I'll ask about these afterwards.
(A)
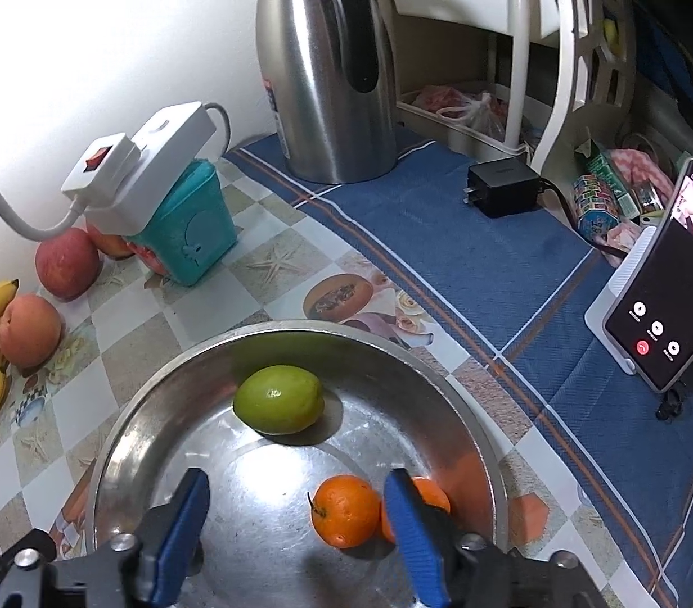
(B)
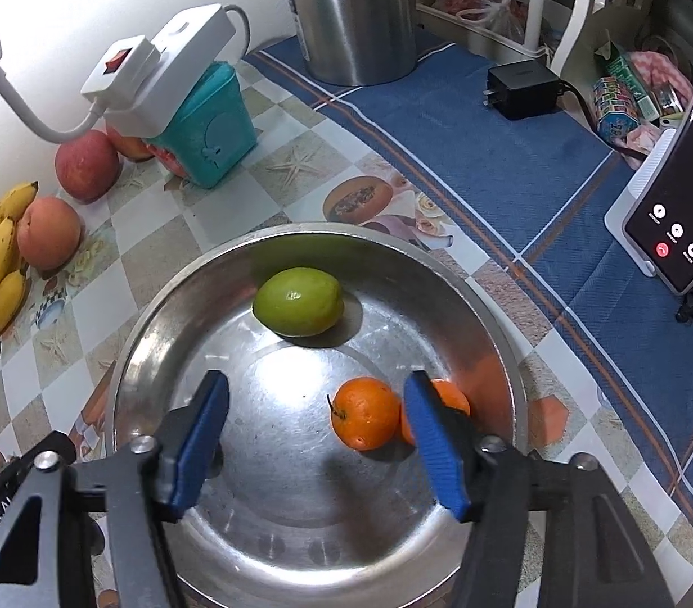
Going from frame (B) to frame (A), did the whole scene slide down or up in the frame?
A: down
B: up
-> A
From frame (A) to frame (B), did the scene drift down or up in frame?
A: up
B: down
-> A
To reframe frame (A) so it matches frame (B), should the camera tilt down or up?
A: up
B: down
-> B
